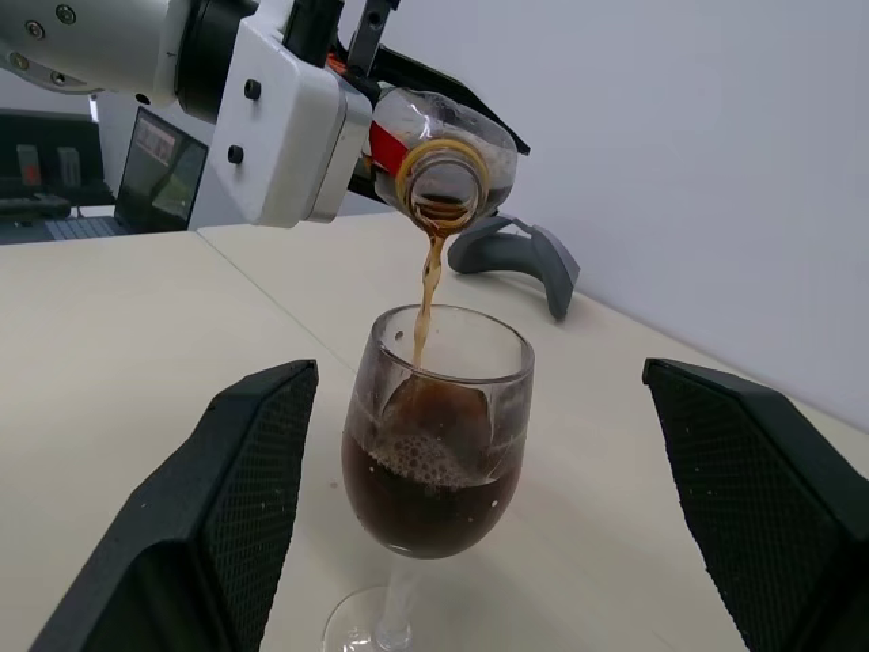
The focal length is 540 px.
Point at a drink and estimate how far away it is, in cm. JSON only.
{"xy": [427, 476], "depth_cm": 17.0}
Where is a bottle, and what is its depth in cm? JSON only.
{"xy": [444, 159], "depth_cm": 16.4}
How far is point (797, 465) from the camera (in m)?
0.06
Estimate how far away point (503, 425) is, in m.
0.17
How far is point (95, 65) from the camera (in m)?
0.18
